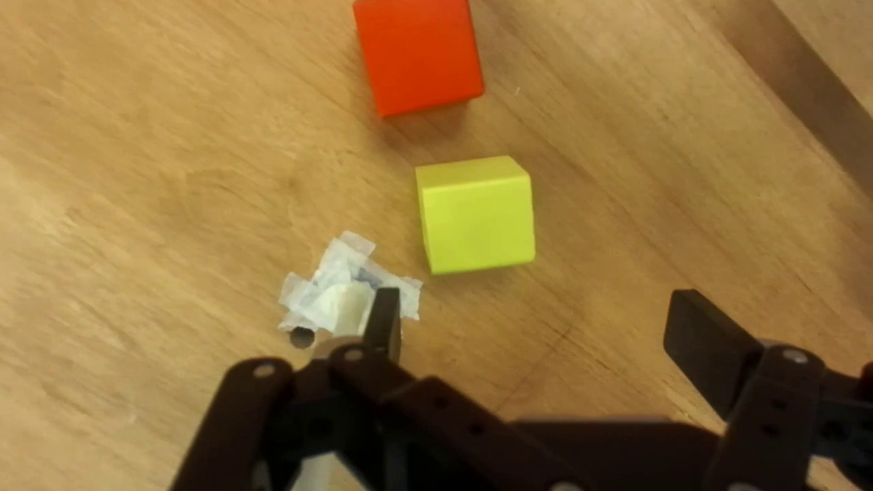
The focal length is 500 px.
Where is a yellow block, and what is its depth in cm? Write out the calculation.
Pixel: (479, 221)
Opposite edges: (421, 221), (532, 207)
Size in the image = √((532 - 421)² + (221 - 207)²) = 112 px
Actual size ≈ 3.5 cm
Depth = focal length · actual size / size in the image = 500 · 3.5 / 112 = 15.6 cm
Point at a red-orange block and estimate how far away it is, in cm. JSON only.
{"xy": [419, 56], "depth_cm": 14.2}
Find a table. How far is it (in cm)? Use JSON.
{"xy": [200, 200], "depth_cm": 17.3}
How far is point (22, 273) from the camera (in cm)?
17.2
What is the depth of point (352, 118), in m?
0.172
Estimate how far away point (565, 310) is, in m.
0.196
